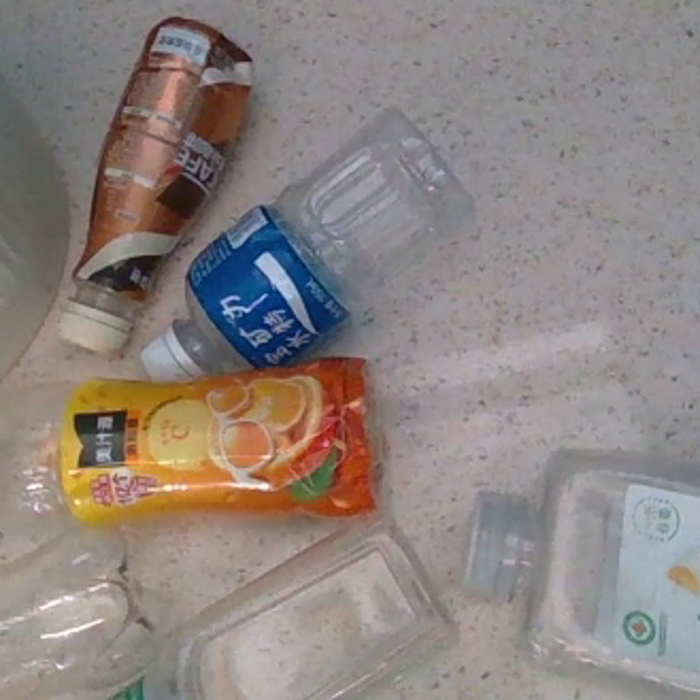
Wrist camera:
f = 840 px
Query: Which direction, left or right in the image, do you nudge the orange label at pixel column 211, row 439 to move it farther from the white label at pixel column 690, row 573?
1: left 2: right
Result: 1
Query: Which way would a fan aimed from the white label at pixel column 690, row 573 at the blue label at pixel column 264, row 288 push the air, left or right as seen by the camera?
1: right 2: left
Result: 2
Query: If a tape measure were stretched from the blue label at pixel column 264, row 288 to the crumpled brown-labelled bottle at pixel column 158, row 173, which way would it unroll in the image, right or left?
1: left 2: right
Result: 1
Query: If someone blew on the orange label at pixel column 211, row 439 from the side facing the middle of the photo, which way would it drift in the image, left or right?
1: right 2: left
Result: 2
